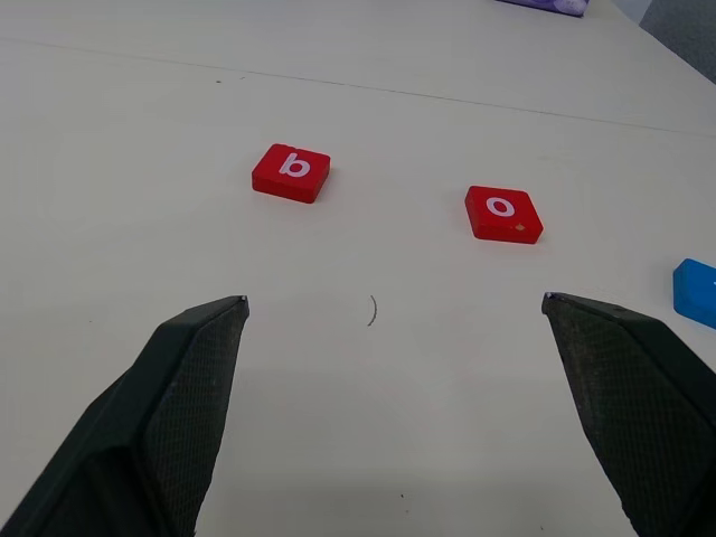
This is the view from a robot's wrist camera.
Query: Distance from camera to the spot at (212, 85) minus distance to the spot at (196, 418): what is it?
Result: 21.5 centimetres
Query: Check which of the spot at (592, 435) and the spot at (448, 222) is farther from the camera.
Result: the spot at (448, 222)
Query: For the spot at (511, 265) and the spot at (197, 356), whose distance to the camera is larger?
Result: the spot at (511, 265)
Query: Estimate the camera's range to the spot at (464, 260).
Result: 20.9 centimetres
